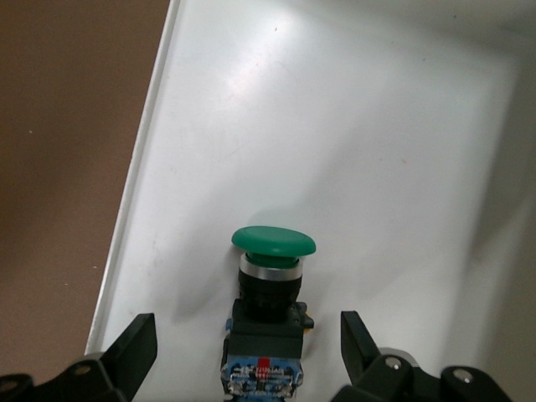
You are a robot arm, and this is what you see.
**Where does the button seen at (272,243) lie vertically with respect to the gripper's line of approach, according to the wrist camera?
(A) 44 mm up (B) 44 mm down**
A

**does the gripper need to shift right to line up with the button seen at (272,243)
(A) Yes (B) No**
A

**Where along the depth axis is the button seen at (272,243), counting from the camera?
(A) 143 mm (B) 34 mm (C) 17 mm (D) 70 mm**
A

